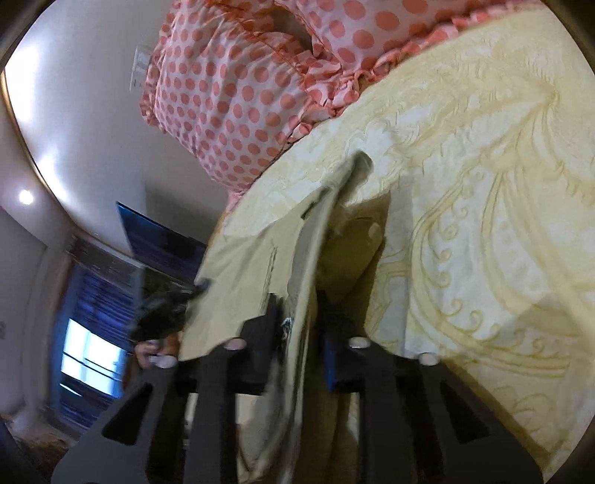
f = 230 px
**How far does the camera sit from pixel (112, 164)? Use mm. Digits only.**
844

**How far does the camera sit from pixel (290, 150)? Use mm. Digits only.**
372

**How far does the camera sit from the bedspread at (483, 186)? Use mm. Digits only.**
75

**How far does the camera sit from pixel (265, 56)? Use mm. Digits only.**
289

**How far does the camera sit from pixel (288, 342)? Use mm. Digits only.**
82

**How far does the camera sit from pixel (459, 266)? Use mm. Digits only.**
77

